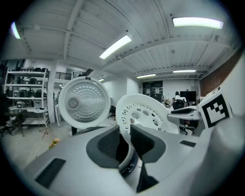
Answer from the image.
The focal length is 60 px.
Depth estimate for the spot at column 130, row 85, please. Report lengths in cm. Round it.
Approximately 380 centimetres.
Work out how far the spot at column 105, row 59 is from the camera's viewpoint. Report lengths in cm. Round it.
Approximately 237 centimetres.
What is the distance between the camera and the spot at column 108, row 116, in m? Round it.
Approximately 3.01 metres.
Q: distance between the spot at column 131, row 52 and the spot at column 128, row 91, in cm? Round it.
Approximately 222 centimetres.
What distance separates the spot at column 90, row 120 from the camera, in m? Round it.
Approximately 0.28 metres.
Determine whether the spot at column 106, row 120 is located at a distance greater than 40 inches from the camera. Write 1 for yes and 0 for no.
1
